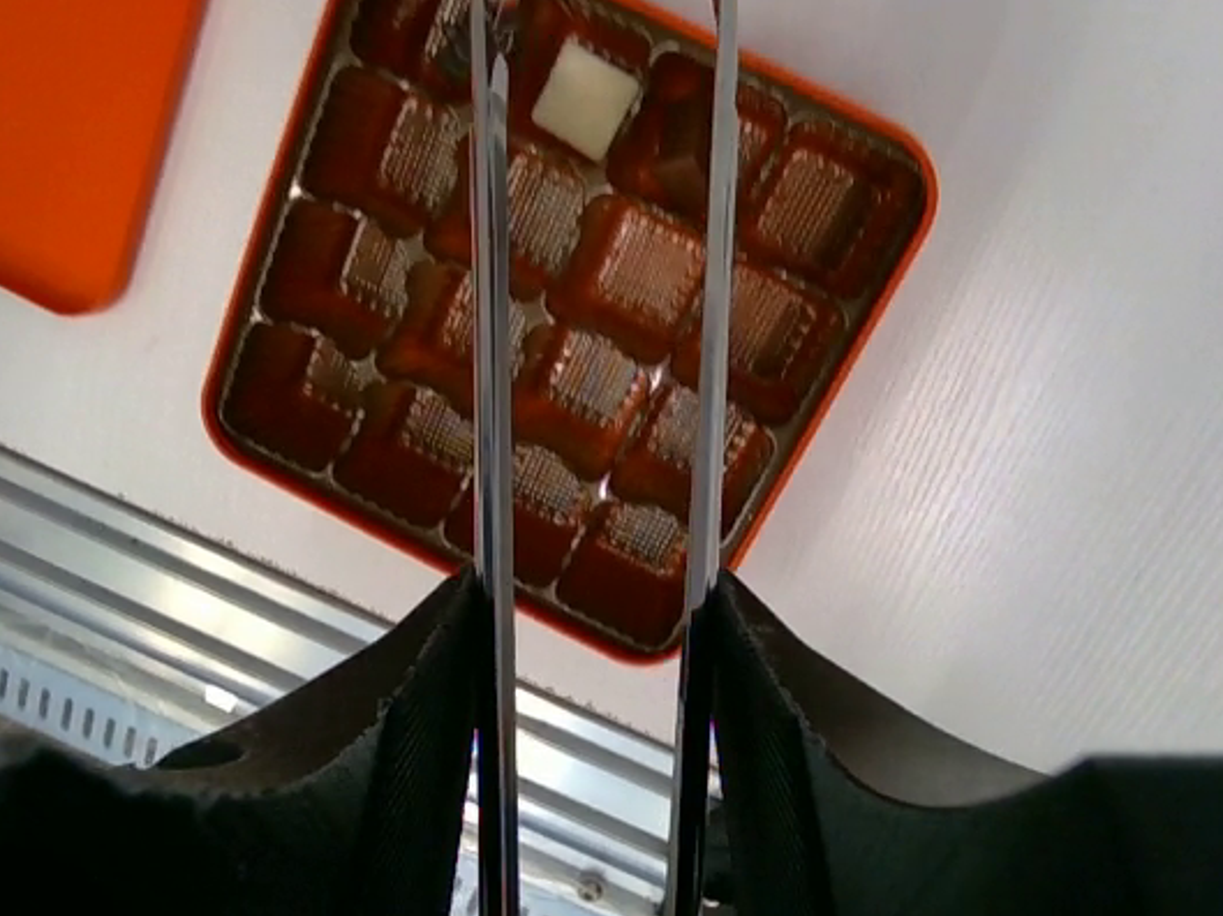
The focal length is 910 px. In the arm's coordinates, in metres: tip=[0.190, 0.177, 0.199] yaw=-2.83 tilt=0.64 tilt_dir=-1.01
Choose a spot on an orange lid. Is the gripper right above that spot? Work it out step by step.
Orange lid: pixel (31, 40)
Going straight down, the gripper lands at: (693, 401)
Error right in the image ≈ -0.249 m
Error up in the image ≈ 0.124 m
Image right, in the arm's axes = (cos(yaw), sin(yaw)) = (cos(-2.83), sin(-2.83)) = (-0.952, -0.307)
Image up, in the arm's axes = (-sin(yaw), cos(yaw)) = (0.307, -0.952)
Move = error right × image right + error up × image up = -0.249 × (-0.952, -0.307) + 0.124 × (0.307, -0.952) = (0.275, -0.042) m
Target = tip + move = (0.190, 0.177) + (0.275, -0.042) = (0.465, 0.135) m
Length of the move = √(0.275² + (-0.042)²) = 0.278 m
Lined up (within 0.02 m)? 0.278 ≥ 0.02, so no
